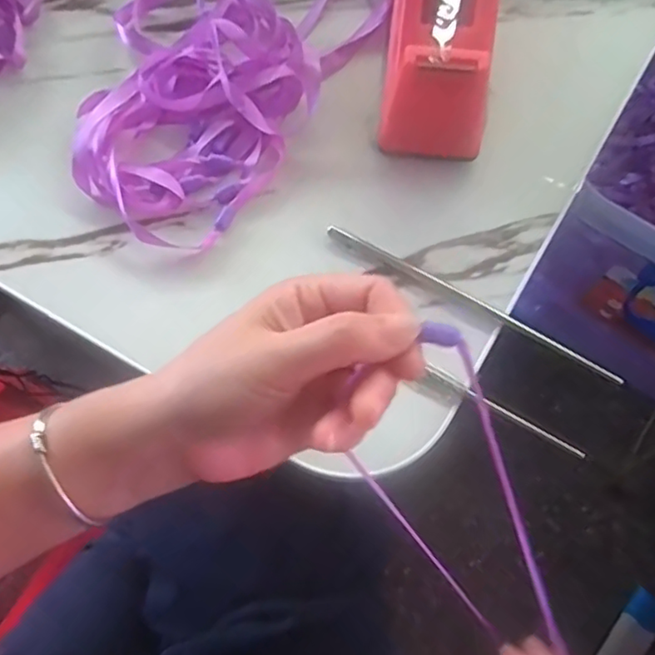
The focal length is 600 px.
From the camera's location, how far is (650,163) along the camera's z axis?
27.26 inches

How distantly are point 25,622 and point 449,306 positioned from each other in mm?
405

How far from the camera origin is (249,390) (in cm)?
21.6

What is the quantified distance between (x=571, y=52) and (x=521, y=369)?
2.258 ft

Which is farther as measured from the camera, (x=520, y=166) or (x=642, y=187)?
(x=642, y=187)

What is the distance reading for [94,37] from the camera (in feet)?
1.382

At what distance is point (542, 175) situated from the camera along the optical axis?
381 mm

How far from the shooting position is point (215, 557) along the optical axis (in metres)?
0.405

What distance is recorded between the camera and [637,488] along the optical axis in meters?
1.004

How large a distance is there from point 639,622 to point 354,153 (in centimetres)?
87.0

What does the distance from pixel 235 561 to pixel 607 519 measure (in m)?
0.836

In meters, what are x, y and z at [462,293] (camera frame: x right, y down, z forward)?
(0.078, -0.018, 0.353)

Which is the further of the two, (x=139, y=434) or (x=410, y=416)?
(x=410, y=416)

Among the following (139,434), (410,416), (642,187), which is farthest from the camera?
(642,187)

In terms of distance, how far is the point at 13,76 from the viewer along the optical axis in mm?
411

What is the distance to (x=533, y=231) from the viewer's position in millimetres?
367

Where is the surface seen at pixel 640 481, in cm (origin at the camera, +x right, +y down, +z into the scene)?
(53.4, 26.7, 100.8)

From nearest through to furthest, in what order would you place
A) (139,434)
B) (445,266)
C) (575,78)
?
(139,434) → (445,266) → (575,78)

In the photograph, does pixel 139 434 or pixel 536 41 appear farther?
pixel 536 41

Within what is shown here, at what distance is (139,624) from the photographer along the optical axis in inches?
16.63

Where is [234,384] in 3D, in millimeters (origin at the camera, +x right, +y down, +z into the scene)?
(-34, 22, 217)

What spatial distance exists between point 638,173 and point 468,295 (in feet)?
1.506

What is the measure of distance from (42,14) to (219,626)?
434 millimetres
